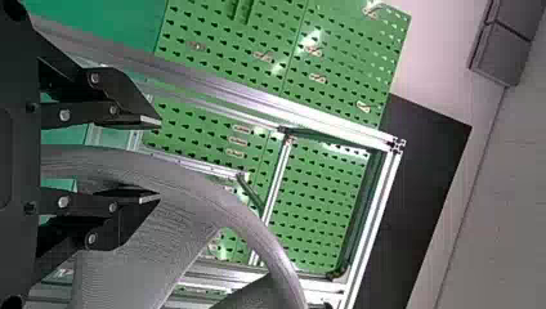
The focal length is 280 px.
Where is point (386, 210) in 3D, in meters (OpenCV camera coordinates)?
(0.603, 0.284, 1.455)

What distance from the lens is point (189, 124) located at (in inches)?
41.94

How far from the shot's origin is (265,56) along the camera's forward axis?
1.122m

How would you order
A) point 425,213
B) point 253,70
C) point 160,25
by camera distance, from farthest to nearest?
point 425,213 > point 253,70 > point 160,25

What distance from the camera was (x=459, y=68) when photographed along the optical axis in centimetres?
155.3

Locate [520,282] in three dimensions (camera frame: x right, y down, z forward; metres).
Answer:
(1.278, 0.648, 1.419)

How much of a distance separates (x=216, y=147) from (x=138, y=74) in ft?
2.829

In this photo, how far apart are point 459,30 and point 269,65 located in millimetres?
1170

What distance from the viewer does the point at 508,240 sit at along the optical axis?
4.911 feet

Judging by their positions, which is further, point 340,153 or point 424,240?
point 424,240

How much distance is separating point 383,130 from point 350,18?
55.1 cm

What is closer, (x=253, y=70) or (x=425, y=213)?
(x=253, y=70)

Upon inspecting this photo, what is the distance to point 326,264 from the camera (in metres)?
1.296

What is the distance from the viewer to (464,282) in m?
1.631

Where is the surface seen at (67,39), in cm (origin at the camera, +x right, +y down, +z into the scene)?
(-16.5, -9.5, 22.2)

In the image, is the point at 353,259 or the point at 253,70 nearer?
the point at 353,259

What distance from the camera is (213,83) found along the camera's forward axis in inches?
10.18

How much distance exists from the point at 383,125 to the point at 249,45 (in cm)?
76.0

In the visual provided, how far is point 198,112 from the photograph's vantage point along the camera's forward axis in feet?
3.516

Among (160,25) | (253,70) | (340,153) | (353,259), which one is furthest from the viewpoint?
(340,153)

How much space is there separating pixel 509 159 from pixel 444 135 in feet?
1.410

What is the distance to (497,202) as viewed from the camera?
1576 millimetres

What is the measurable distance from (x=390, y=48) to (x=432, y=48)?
0.384 m
